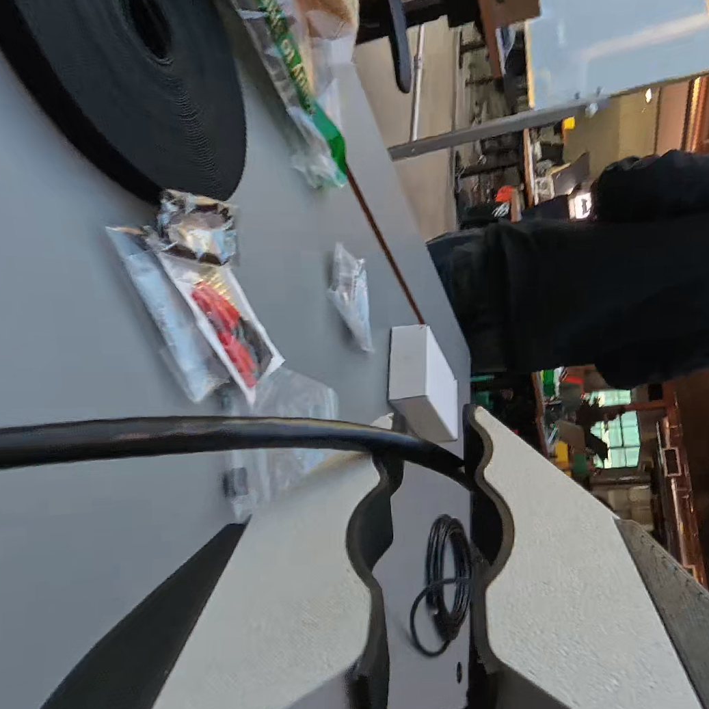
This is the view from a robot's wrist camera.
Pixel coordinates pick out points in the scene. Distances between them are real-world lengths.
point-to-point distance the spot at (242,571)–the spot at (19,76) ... 311 mm
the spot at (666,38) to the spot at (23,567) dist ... 2302 mm
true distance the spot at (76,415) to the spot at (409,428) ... 530 mm
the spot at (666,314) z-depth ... 1206 mm
